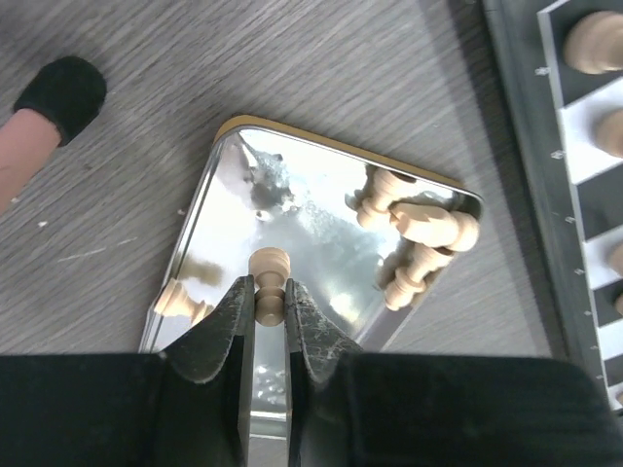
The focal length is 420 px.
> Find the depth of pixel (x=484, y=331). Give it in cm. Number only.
25.6
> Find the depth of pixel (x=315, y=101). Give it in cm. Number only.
15.3
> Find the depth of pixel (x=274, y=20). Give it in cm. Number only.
13.5
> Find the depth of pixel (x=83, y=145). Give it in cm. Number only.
14.6
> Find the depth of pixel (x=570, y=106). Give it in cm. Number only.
15.1
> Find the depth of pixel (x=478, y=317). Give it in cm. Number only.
24.7
